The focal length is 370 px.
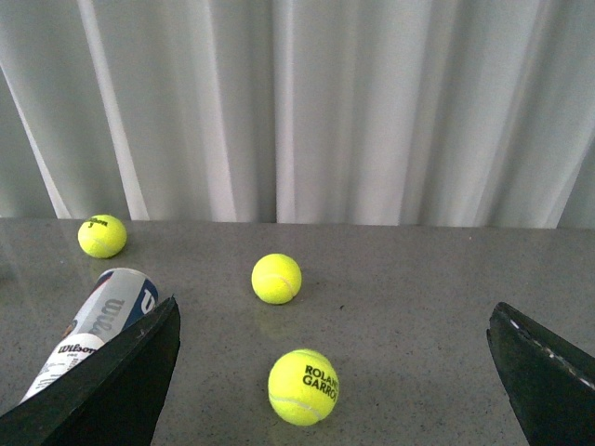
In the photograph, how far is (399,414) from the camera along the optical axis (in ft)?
1.21

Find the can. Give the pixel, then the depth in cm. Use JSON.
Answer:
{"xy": [102, 316], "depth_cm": 38.5}

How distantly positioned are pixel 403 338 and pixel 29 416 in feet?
1.46

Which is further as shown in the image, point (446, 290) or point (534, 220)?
point (534, 220)

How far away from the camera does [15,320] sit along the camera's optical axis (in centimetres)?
47.8

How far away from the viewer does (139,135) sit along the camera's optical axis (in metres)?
0.61

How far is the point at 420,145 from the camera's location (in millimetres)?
650

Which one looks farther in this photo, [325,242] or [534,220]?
[534,220]

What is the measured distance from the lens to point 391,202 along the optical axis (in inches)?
26.91

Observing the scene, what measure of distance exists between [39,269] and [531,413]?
0.67 meters

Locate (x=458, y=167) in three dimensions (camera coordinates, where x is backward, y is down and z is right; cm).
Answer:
(-66.1, -10.7, 28.8)

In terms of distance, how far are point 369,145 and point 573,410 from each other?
23.49 inches

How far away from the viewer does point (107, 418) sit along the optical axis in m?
0.07

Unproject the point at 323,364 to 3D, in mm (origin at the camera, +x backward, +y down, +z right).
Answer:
(-350, 130, 24)

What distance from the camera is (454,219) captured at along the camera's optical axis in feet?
2.33

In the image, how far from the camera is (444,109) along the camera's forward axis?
62.8 centimetres

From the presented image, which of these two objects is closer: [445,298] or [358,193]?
[445,298]

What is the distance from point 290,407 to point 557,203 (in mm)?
629
